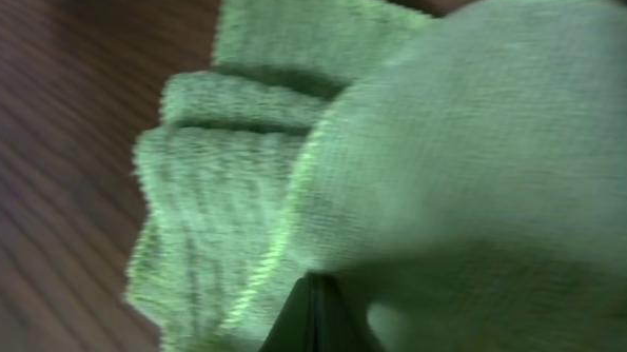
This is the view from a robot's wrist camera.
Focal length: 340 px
> Of the point at [335, 221] and the point at [168, 347], which is a longer way from the camera?
point at [168, 347]
> the point at [316, 259] or the point at [13, 159] nearer to camera
point at [316, 259]
> i need the depth for the point at [399, 198]
In mm, please.
82
> Which sits closer to the camera, the point at [20, 96] or the point at [596, 64], in this frame?
point at [596, 64]
